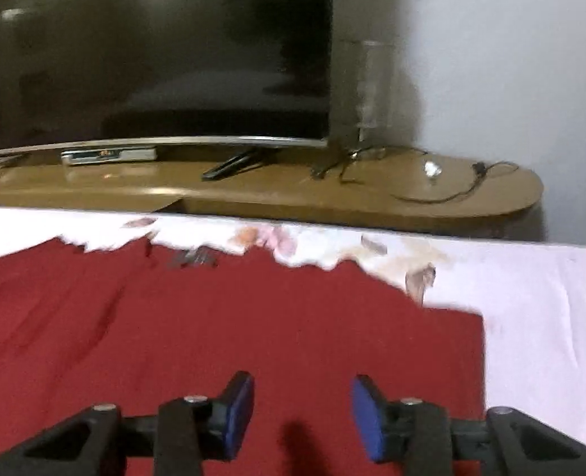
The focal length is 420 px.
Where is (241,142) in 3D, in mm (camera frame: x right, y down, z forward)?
(-111, -205, 874)

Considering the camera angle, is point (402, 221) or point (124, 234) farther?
point (402, 221)

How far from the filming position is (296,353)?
238 millimetres

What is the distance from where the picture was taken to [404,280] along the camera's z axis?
13.25 inches

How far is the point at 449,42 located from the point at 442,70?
77 mm

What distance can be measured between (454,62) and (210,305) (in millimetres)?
939

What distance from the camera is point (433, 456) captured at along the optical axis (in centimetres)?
6.7

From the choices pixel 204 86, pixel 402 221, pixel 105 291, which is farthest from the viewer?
pixel 204 86

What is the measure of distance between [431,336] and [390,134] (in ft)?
2.92

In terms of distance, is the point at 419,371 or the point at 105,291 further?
the point at 105,291

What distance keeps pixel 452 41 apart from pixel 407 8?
137 mm

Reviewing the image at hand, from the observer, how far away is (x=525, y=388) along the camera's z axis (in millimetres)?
228

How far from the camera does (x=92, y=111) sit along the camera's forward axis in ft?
2.95

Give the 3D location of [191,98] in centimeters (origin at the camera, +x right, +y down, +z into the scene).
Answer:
(-21.8, -30.3, 84.8)

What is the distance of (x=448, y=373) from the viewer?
0.22 meters

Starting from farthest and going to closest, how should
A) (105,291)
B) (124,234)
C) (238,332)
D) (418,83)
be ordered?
(418,83), (124,234), (105,291), (238,332)

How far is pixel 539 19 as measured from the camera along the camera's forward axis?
825 mm

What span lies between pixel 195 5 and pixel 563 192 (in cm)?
104.8

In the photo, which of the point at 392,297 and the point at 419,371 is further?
the point at 392,297

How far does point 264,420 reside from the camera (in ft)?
0.64

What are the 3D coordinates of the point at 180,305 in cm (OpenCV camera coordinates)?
(-8.0, 4.7, 28.6)

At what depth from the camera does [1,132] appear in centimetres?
97.1
